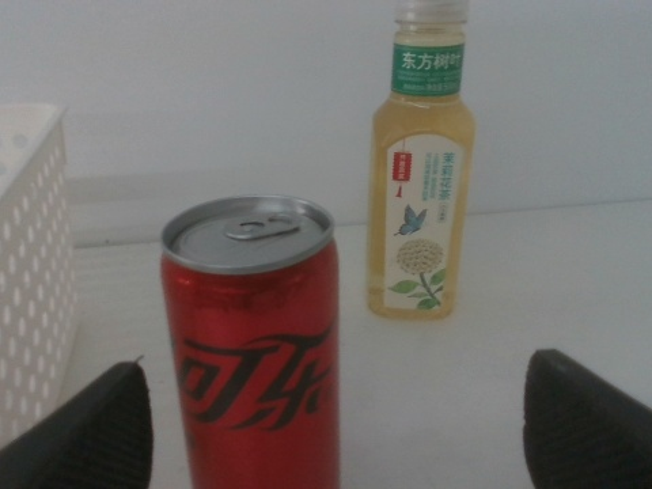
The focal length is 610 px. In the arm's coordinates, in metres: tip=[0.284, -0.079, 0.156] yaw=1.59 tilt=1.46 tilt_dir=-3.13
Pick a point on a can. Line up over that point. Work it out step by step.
Can: at (253, 338)
Going straight down, the gripper lands: below the image
Offset right in the image ≈ -0.020 m
Offset up in the image ≈ 0.051 m
Image right, in the arm's axes = (cos(yaw), sin(yaw)) = (cos(1.59), sin(1.59)) = (-0.019, 1.000)
Image up, in the arm's axes = (-sin(yaw), cos(yaw)) = (-1.000, -0.019)
Move = offset right × image right + offset up × image up = -0.020 × (-0.019, 1.000) + 0.051 × (-1.000, -0.019) = (-0.051, -0.021) m
Target = tip + move = (0.284, -0.079) + (-0.051, -0.021) = (0.233, -0.100) m
Length of the move = √((-0.051)² + (-0.021)²) = 0.055 m
Already lined up (within 0.02 m)? 0.055 ≥ 0.02, so no
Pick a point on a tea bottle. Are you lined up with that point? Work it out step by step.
Tea bottle: at (423, 171)
Going straight down, the gripper lands: below the image
Offset right in the image ≈ 0.060 m
Offset up in the image ≈ 0.236 m
Image right, in the arm's axes = (cos(yaw), sin(yaw)) = (cos(1.59), sin(1.59)) = (-0.019, 1.000)
Image up, in the arm's axes = (-sin(yaw), cos(yaw)) = (-1.000, -0.019)
Move = offset right × image right + offset up × image up = 0.060 × (-0.019, 1.000) + 0.236 × (-1.000, -0.019) = (-0.237, 0.056) m
Target = tip + move = (0.284, -0.079) + (-0.237, 0.056) = (0.047, -0.023) m
Length of the move = √((-0.237)² + 0.056²) = 0.244 m
Lined up (within 0.02 m)? 0.244 ≥ 0.02, so no
